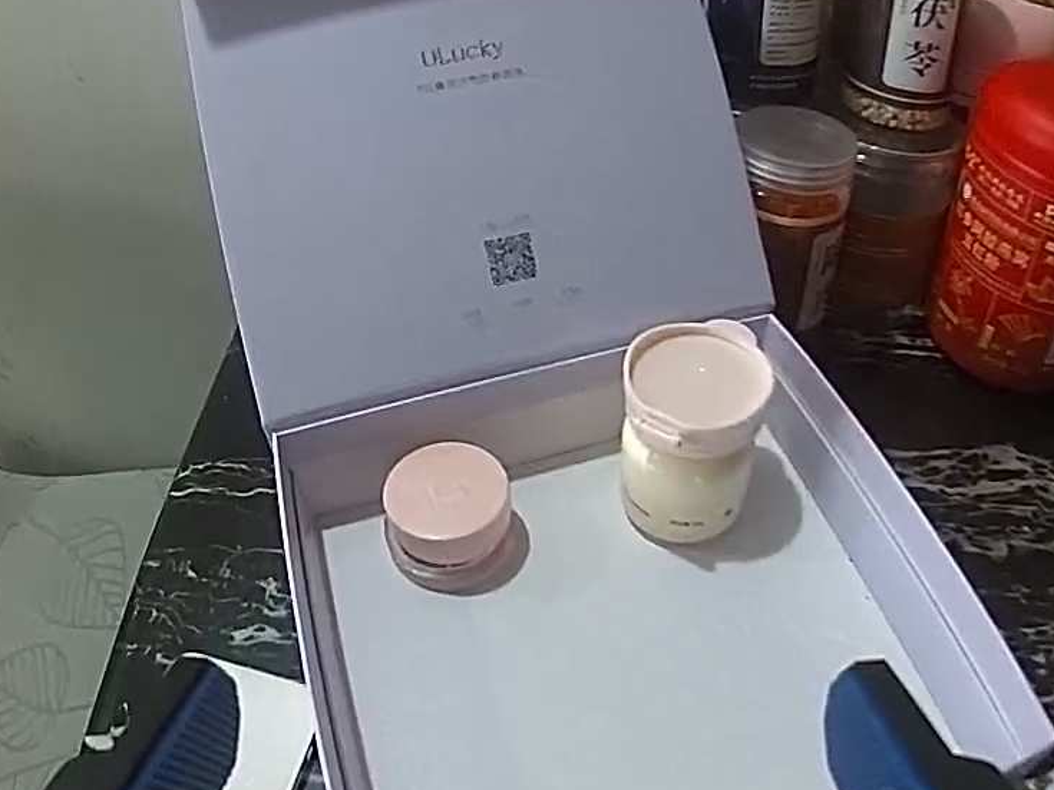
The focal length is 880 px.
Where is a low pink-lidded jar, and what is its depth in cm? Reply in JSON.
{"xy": [448, 506], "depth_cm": 34.3}
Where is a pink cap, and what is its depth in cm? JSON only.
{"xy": [693, 446], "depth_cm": 32.1}
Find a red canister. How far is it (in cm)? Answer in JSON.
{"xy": [1053, 217], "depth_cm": 34.2}
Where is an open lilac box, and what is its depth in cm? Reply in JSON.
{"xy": [908, 562], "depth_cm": 31.3}
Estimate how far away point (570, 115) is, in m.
0.355
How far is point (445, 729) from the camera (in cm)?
31.3
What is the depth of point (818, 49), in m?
0.393
